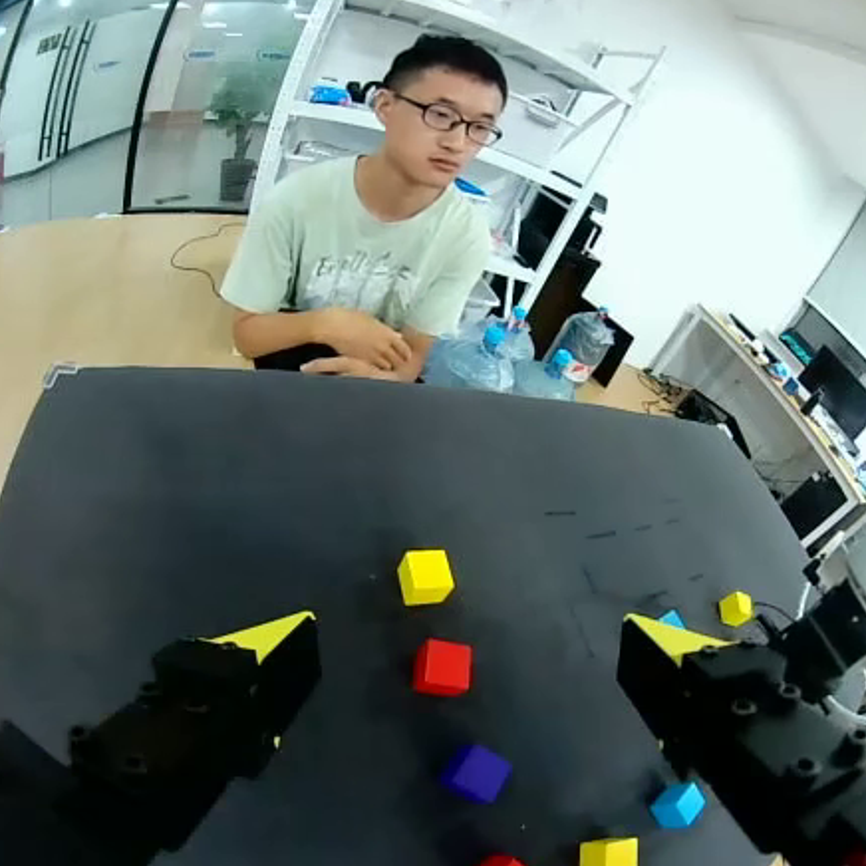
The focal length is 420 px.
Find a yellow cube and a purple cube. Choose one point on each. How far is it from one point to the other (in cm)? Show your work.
Yellow cube: at (424, 573), depth ≈ 28.5 cm
Purple cube: at (477, 771), depth ≈ 20.2 cm
Gap in the image plane ≈ 11.4 cm
Depth gap = 28.5 - 20.2 = 8.3 cm
Straight-line distance = √(gap in the image plane² + depth gap²) = √(11.4² + 8.3²) = 14.1 cm
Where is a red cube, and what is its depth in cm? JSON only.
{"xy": [441, 668], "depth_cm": 24.4}
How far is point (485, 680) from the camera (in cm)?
27.6
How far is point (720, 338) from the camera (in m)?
2.81
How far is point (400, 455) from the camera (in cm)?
39.1
